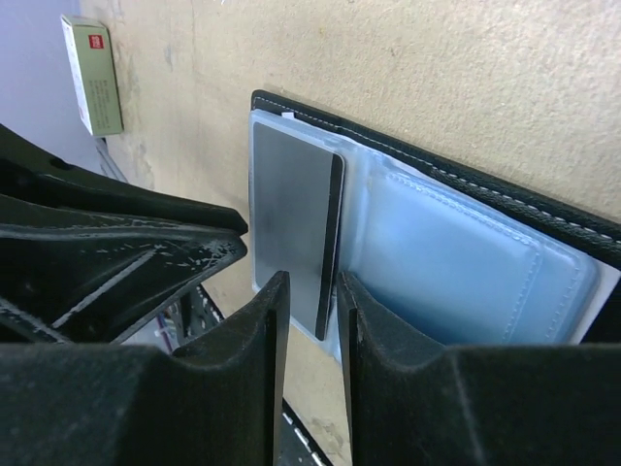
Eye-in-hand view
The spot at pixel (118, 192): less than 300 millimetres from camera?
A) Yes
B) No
A
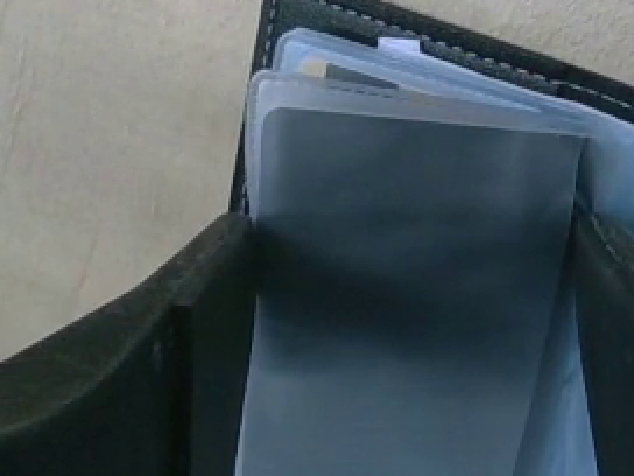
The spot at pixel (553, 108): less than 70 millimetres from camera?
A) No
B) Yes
A
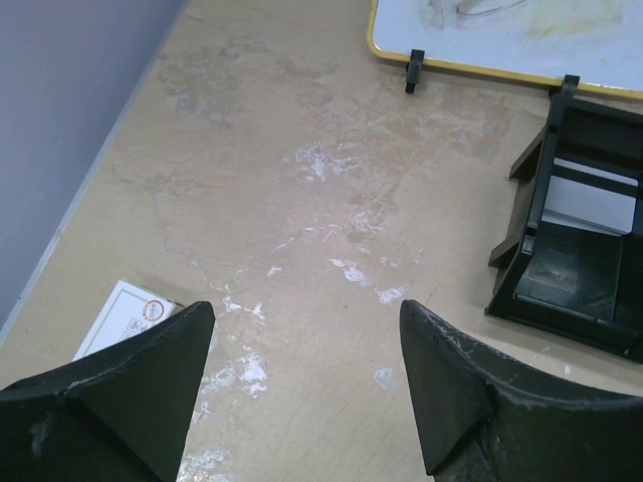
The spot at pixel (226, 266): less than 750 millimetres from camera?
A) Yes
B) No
A
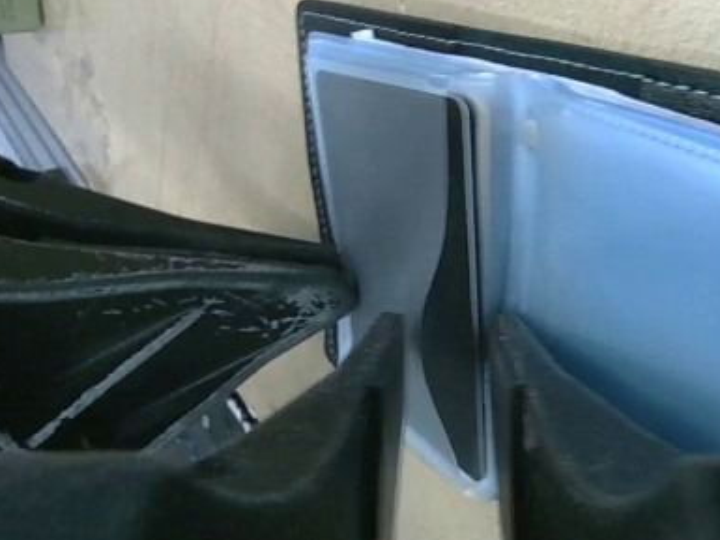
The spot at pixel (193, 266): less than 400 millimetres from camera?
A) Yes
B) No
A
